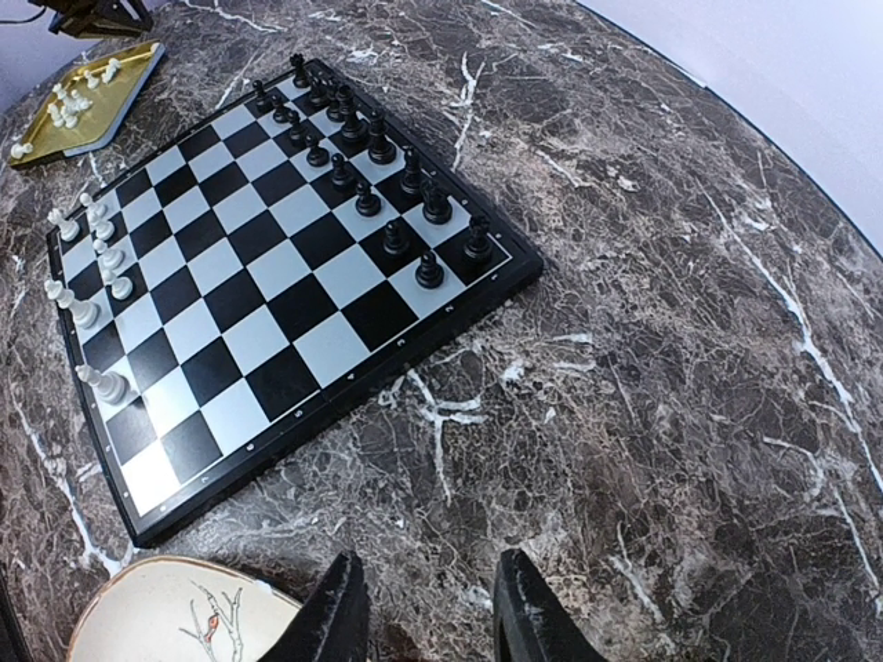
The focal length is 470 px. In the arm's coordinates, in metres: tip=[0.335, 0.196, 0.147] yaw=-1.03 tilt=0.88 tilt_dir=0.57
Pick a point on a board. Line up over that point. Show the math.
Board: pixel (271, 313)
Going straight down, the gripper lands at: (442, 553)
Gap right in the picture: about -0.094 m
Gap up in the picture: about 0.127 m
Picture right, in the arm's axes = (cos(yaw), sin(yaw)) = (cos(-1.03), sin(-1.03)) = (0.515, -0.857)
Picture up, in the arm's axes = (-sin(yaw), cos(yaw)) = (0.857, 0.515)
Move = gap right * picture right + gap up * picture up = -0.094 * (0.515, -0.857) + 0.127 * (0.857, 0.515) = (0.060, 0.146) m
Goal = tip + move = (0.335, 0.196) + (0.060, 0.146) = (0.395, 0.342) m
Distance to move = sqrt(0.060^2 + 0.146^2) = 0.158 m
Lined up before moving (within 0.02 m)? 0.158 >= 0.02, so no
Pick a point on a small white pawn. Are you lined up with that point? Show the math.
Small white pawn: pixel (69, 228)
Going straight down, the gripper lands at: (442, 553)
Gap right in the picture: about -0.288 m
Gap up in the picture: about 0.208 m
Picture right, in the arm's axes = (cos(yaw), sin(yaw)) = (cos(-1.03), sin(-1.03)) = (0.515, -0.857)
Picture up, in the arm's axes = (-sin(yaw), cos(yaw)) = (0.857, 0.515)
Move = gap right * picture right + gap up * picture up = -0.288 * (0.515, -0.857) + 0.208 * (0.857, 0.515) = (0.030, 0.354) m
Goal = tip + move = (0.335, 0.196) + (0.030, 0.354) = (0.365, 0.550) m
Distance to move = sqrt(0.030^2 + 0.354^2) = 0.355 m
Lined up (within 0.02 m)? 0.355 >= 0.02, so no
